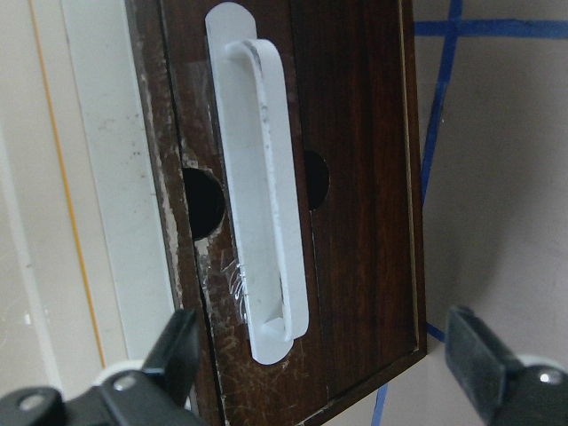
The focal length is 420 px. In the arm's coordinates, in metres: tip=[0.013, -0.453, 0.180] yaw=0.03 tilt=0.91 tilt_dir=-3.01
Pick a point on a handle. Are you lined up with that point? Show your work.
Handle: at (245, 62)
Spot straight below the gripper: (541, 219)
Gap right in the picture ≈ -0.089 m
Gap up in the picture ≈ 0.096 m
Picture right, in the arm's axes = (cos(yaw), sin(yaw)) = (cos(0.03), sin(0.03)) = (1.000, 0.030)
Picture up, in the arm's axes = (-sin(yaw), cos(yaw)) = (-0.030, 1.000)
Move = gap right × picture right + gap up × picture up = -0.089 × (1.000, 0.030) + 0.096 × (-0.030, 1.000) = (-0.092, 0.093) m
New position = tip + move = (0.013, -0.453) + (-0.092, 0.093) = (-0.079, -0.360) m
Distance to move = √((-0.092)² + 0.093²) = 0.131 m
Lined up (within 0.02 m)? 0.131 ≥ 0.02, so no
